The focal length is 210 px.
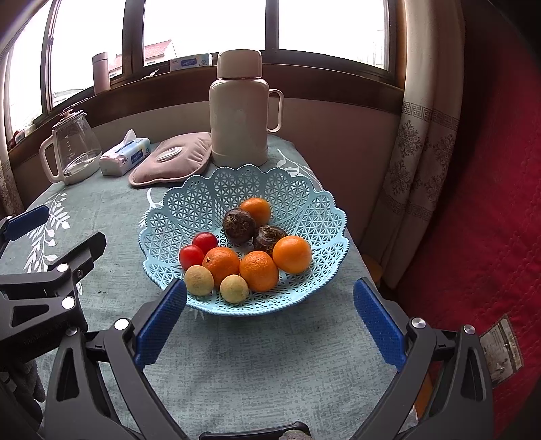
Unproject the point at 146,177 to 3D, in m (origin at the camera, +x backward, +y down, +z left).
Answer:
(-0.347, -0.085, 0.236)

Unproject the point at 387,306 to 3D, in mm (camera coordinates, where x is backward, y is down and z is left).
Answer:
(-79, 39, -55)

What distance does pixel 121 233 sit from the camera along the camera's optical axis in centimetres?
25.7

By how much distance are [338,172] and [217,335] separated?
2.496 feet

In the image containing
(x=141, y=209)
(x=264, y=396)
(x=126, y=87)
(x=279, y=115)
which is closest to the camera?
(x=264, y=396)

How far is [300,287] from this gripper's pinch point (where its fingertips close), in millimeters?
63

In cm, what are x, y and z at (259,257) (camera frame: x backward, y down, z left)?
(-18.7, 3.2, 0.8)

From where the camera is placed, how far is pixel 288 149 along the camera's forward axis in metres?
0.509

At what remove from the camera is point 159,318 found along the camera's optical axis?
3.02 inches

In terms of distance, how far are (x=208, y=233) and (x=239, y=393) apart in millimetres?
169

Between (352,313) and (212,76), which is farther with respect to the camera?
(212,76)

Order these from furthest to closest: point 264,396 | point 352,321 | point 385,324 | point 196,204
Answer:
point 196,204 > point 352,321 > point 264,396 > point 385,324

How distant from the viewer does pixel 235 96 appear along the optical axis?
0.327 m

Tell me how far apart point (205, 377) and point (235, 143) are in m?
0.380

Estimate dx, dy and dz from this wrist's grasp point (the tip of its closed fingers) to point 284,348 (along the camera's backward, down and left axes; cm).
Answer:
(-2.6, 7.2, -1.3)

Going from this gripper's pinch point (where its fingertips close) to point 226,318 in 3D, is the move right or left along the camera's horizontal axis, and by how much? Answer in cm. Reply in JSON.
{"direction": "left", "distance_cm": 4.0}

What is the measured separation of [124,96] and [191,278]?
2.254 feet

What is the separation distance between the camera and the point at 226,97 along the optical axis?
0.329 meters

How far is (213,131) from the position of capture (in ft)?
1.285

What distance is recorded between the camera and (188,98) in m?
0.533

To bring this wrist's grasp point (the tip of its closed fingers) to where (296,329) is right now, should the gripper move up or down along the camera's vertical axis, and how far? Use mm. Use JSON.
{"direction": "down", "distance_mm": 61}

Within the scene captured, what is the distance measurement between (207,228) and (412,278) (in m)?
0.996

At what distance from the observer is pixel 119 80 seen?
511 mm

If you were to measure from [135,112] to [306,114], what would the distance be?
1.895ft

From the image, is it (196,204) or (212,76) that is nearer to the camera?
(196,204)

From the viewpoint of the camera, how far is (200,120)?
58.5 cm

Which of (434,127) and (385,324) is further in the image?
(434,127)
